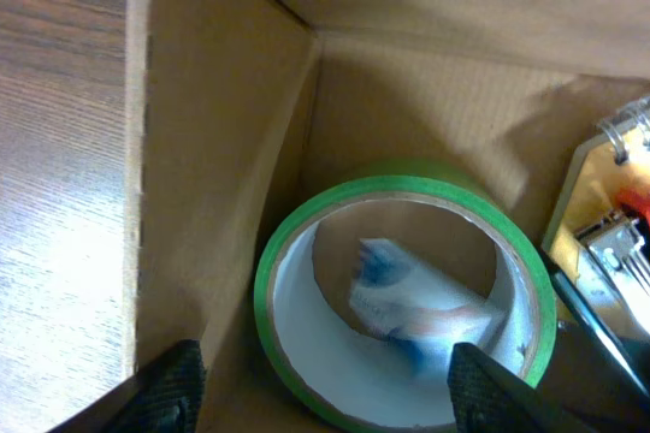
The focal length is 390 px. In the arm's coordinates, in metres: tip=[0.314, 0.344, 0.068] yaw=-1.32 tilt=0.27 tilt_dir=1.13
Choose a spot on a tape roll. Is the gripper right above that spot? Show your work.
Tape roll: pixel (335, 367)
Spot straight below the gripper: (364, 255)
Error right in the picture ~ -0.005 m
Error up in the picture ~ -0.033 m
Picture right, in the arm's axes = (cos(yaw), sin(yaw)) = (cos(-1.32), sin(-1.32)) = (0.248, -0.969)
Picture up, in the arm's axes = (-sin(yaw), cos(yaw)) = (0.969, 0.248)
Move = error right * picture right + error up * picture up = -0.005 * (0.248, -0.969) + (-0.033) * (0.969, 0.248) = (-0.033, -0.003) m
Target = tip + move = (0.314, 0.344) + (-0.033, -0.003) = (0.281, 0.341) m
Length of the move = sqrt((-0.033)**2 + (-0.003)**2) = 0.033 m
Lined up (within 0.02 m)? 0.033 >= 0.02, so no
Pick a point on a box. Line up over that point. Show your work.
Box: pixel (289, 90)
Spot straight below the gripper: (364, 255)
Error right in the picture ~ -0.021 m
Error up in the picture ~ 0.064 m
Picture right, in the arm's axes = (cos(yaw), sin(yaw)) = (cos(-1.32), sin(-1.32)) = (0.248, -0.969)
Picture up, in the arm's axes = (-sin(yaw), cos(yaw)) = (0.969, 0.248)
Move = error right * picture right + error up * picture up = -0.021 * (0.248, -0.969) + 0.064 * (0.969, 0.248) = (0.057, 0.036) m
Target = tip + move = (0.314, 0.344) + (0.057, 0.036) = (0.371, 0.380) m
Length of the move = sqrt(0.057**2 + 0.036**2) = 0.067 m
Lined up before moving (within 0.02 m)? 0.067 >= 0.02, so no
